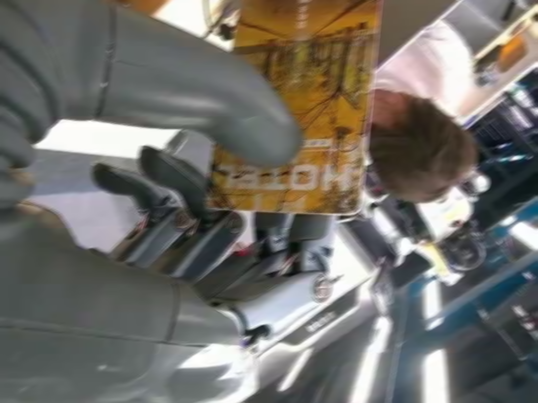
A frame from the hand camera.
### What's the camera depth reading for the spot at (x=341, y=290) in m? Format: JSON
{"answer_m": 6.03}

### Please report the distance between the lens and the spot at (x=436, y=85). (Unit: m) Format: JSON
{"answer_m": 0.85}

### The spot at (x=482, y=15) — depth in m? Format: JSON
{"answer_m": 2.09}

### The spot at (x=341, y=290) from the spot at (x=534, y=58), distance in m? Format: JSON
{"answer_m": 4.49}

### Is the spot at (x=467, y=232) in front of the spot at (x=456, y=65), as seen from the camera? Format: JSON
{"answer": false}

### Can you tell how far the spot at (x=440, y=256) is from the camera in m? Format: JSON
{"answer_m": 1.90}

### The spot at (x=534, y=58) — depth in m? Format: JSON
{"answer_m": 2.20}

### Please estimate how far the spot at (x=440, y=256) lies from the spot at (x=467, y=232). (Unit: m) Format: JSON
{"answer_m": 0.20}

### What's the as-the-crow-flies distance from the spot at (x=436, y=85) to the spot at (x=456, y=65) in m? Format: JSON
{"answer_m": 0.06}

